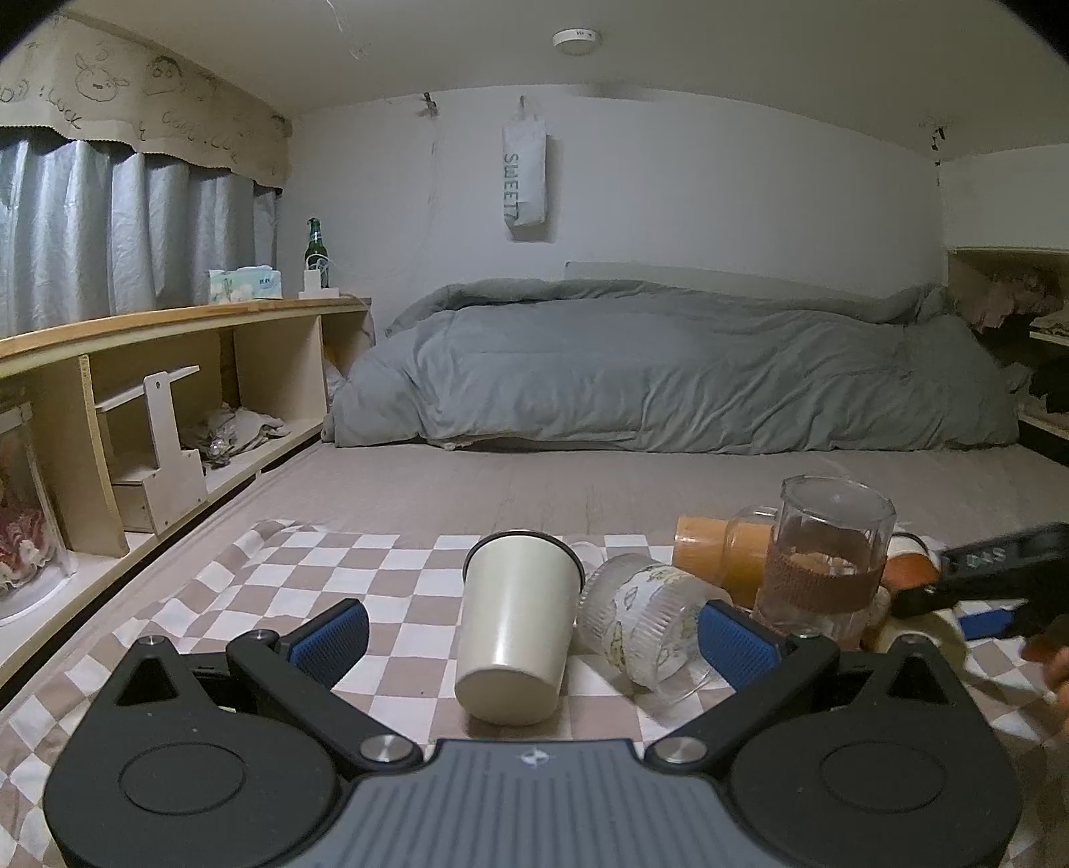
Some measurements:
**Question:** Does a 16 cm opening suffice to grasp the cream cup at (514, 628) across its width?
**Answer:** Yes

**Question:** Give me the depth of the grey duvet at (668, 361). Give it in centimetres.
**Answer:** About 102.3 cm

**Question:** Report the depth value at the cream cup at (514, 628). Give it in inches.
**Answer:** About 10.2 in

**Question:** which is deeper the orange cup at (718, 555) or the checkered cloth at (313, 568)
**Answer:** The checkered cloth

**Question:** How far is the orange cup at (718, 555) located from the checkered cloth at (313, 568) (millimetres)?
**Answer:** About 334 mm

